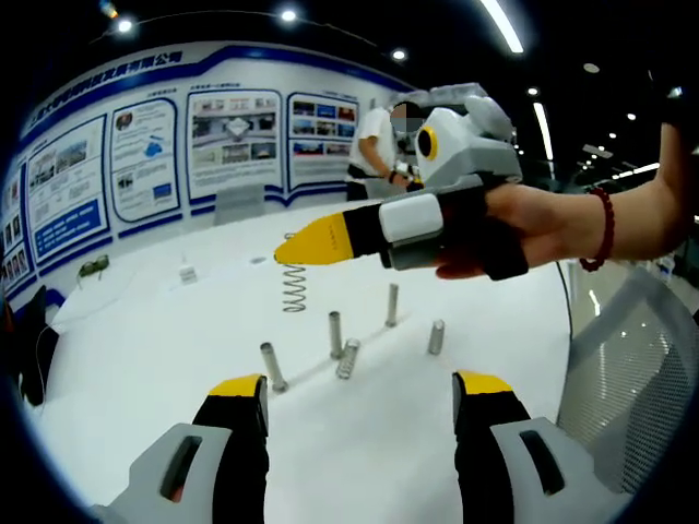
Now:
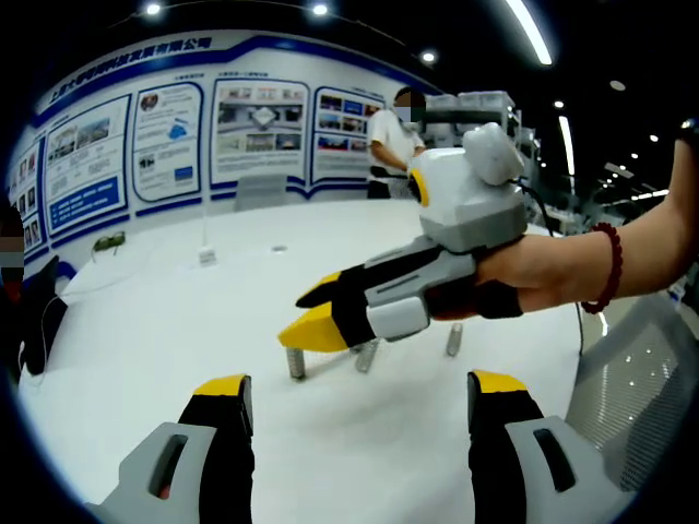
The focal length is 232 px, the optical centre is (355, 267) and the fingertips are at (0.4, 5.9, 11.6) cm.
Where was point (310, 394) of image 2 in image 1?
[296, 402]
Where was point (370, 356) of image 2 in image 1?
[351, 362]
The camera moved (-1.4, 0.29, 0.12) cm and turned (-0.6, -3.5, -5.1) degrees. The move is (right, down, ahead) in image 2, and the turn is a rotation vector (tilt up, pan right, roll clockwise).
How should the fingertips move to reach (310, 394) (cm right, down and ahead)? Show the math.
Same point in image 1: (296, 402)
Lens distortion: too large to triangulate
Depth by eye ≈ 19.1 cm
Right of the camera ≈ -4.2 cm
Down from the camera ≈ 11.9 cm
From the fingertips = (right, down, depth) − fingertips = (-4.2, 11.9, 19.1) − (0.4, 5.9, 11.6) = (-4.6, 6.0, 7.5) cm
Between the fingers? no
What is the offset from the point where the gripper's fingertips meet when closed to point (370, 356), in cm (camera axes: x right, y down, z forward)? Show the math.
Same point in image 1: (351, 362)
Lens distortion: too large to triangulate
Depth by eye ≈ 23.7 cm
Right of the camera ≈ 1.6 cm
Down from the camera ≈ 9.6 cm
From the fingertips = (right, down, depth) − fingertips = (1.6, 9.6, 23.7) − (0.4, 5.9, 11.6) = (1.2, 3.7, 12.1) cm
Between the fingers? no
